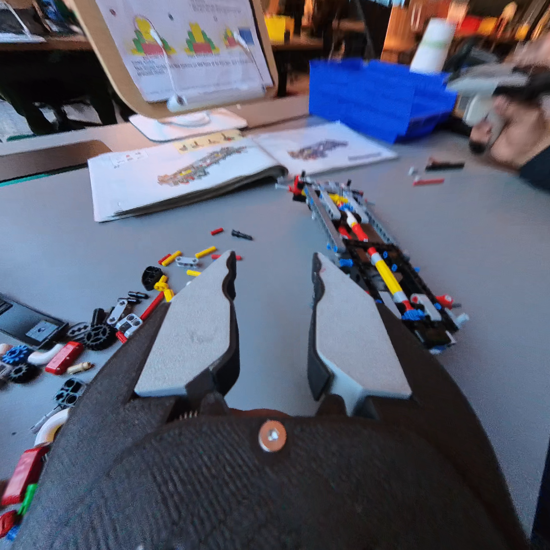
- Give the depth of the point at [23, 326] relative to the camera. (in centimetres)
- 18.1 centimetres.
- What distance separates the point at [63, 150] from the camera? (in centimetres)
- 39.7 centimetres.
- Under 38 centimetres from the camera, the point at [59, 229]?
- Yep.
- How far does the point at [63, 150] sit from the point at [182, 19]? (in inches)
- 11.5 inches.
